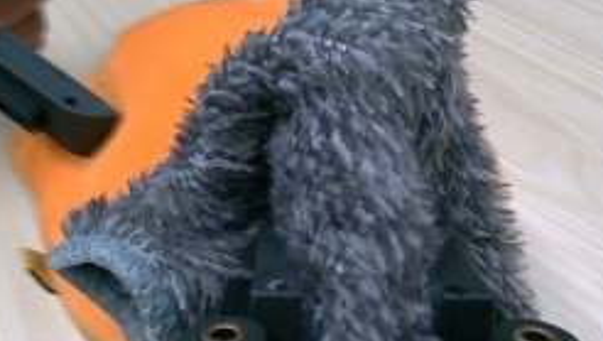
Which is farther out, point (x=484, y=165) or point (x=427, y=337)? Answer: Point (x=484, y=165) is deeper.
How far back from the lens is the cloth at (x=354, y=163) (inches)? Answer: I'd estimate 3.1 inches.
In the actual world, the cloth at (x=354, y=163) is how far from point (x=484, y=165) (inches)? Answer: Roughly 1.4 inches.
